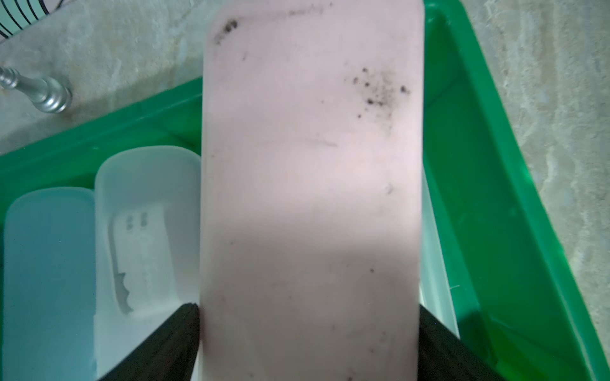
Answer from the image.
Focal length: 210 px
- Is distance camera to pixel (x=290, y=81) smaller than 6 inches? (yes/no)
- yes
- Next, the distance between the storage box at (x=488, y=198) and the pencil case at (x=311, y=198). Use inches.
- approx 4.8 inches
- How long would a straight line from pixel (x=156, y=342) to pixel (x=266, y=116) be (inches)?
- Just about 3.2 inches.
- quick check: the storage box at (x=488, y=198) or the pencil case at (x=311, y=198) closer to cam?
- The pencil case is closest.
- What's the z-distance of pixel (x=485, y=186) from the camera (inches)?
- About 5.0 inches from the camera.
